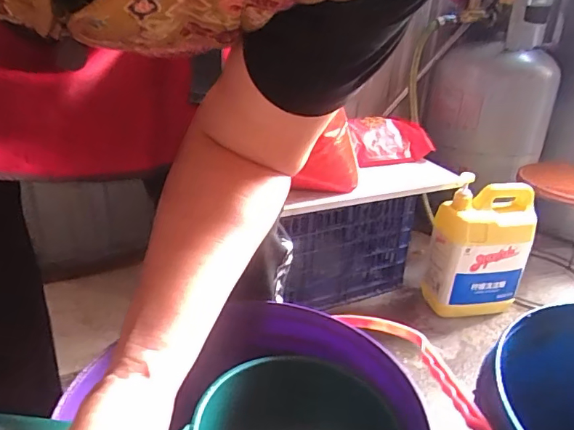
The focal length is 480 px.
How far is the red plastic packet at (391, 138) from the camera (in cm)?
116.0
